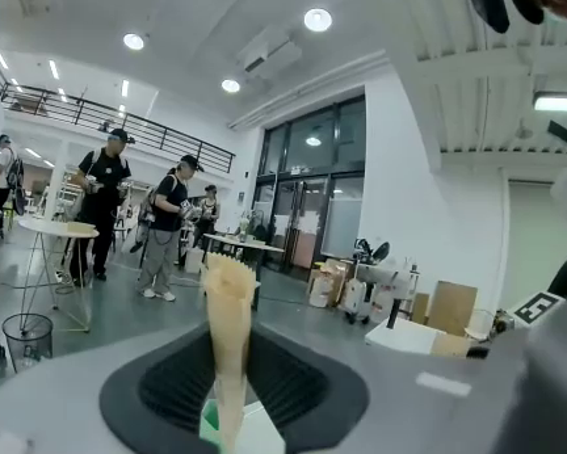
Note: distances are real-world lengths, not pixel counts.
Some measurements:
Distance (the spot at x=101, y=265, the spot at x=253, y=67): 5.03 meters
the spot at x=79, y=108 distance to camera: 3.08 meters
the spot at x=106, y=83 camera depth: 3.78 meters
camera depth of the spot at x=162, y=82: 4.32 meters
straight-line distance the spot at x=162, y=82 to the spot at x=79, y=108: 2.52 meters
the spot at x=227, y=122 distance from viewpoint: 6.30 meters
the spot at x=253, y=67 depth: 3.94 meters
